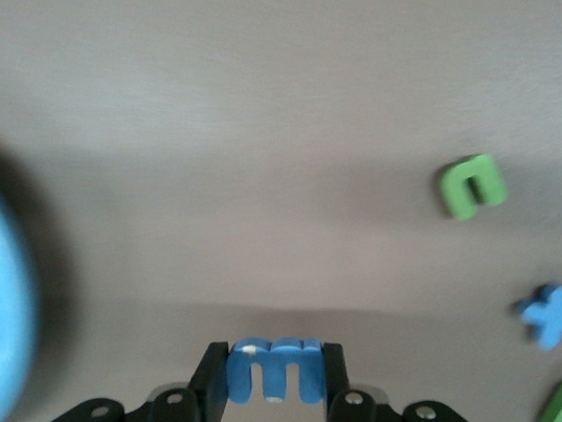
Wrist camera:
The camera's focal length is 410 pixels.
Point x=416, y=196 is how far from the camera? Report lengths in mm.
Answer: 186
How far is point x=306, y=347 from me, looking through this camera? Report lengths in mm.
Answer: 147
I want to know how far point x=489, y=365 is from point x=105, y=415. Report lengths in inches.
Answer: 6.9
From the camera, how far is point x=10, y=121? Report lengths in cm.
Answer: 20.3
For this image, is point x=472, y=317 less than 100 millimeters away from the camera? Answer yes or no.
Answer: No
